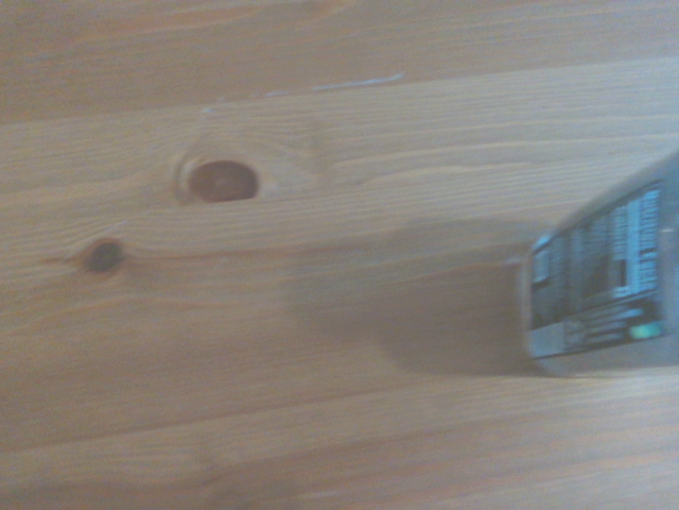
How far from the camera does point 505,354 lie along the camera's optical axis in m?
0.28

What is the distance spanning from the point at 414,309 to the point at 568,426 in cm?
8.1

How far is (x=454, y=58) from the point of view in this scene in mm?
304

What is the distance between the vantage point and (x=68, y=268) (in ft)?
0.90

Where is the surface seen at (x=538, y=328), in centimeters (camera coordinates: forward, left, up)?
(26.5, -8.3, -2.7)

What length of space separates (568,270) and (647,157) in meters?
0.10

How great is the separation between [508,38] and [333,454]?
0.21m

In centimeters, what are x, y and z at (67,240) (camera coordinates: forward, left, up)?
(27.7, 11.5, 0.9)

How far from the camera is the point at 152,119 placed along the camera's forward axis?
290mm

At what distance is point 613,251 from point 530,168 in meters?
0.09

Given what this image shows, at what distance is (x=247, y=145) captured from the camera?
11.42 inches

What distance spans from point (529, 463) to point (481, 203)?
0.11 metres

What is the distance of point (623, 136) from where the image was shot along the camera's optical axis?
0.30 m

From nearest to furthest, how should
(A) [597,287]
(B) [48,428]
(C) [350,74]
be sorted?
(A) [597,287] < (B) [48,428] < (C) [350,74]

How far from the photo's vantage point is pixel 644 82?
1.013 feet

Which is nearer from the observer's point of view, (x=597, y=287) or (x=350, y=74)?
(x=597, y=287)

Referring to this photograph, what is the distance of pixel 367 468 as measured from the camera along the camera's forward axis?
26.6 cm

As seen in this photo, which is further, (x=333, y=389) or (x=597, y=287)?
(x=333, y=389)

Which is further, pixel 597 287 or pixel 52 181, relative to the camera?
pixel 52 181

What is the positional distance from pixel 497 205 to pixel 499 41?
3.17 inches

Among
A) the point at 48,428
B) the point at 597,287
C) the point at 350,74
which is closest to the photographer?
the point at 597,287

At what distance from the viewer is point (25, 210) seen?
10.96 inches

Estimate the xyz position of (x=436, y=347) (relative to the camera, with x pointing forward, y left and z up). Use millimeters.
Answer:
(278, -43, -37)
